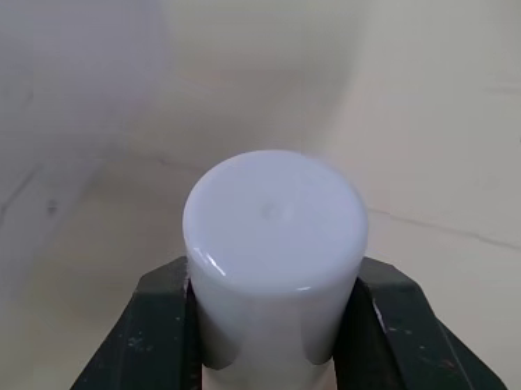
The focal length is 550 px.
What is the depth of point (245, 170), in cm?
8.3
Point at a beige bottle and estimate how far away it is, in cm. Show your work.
Pixel: (273, 233)
Edge pixels: (192, 287), (351, 287)
Size in pixels = 351 - 192 = 159 px
Actual size ~ 2.2 cm
Distance from the camera = focal length * actual size / size in pixels = 550 * 2.2 / 159 = 7.6 cm
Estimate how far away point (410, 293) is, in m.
0.076
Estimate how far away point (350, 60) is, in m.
0.246
